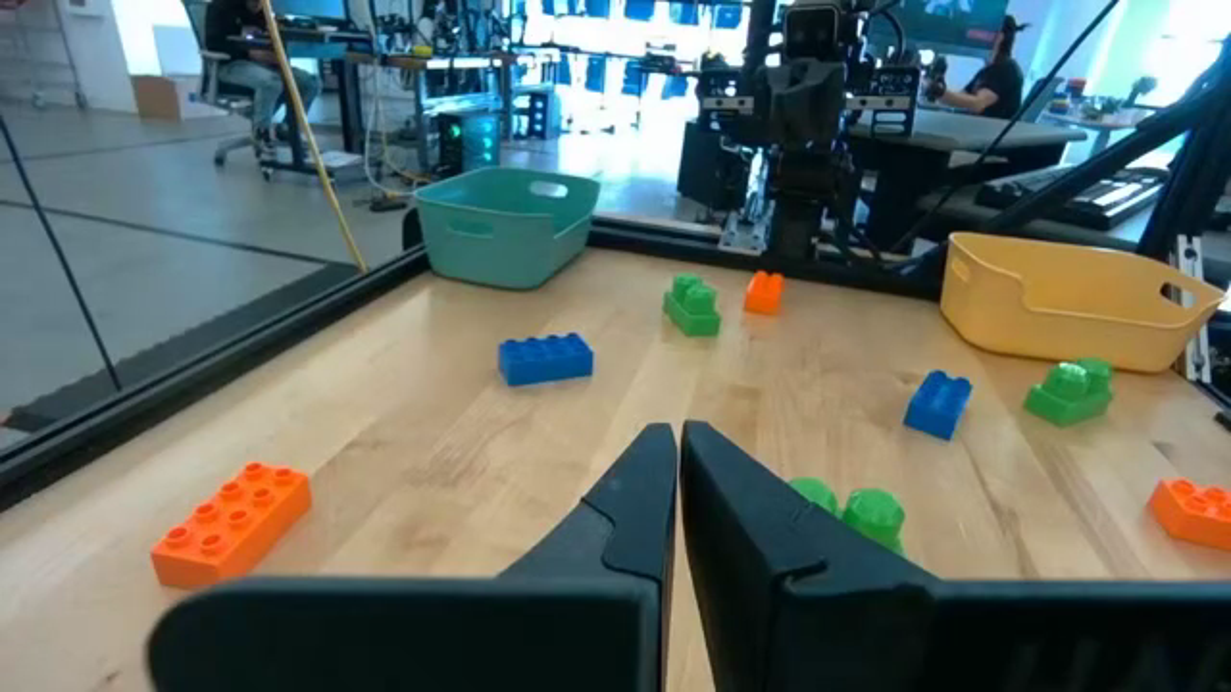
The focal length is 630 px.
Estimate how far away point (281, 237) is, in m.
3.269
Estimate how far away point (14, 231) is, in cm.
301.0
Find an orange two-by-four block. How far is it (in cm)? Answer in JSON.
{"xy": [216, 546], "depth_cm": 25.8}
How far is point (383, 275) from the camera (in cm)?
56.7
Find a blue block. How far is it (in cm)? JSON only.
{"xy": [549, 358], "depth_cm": 44.8}
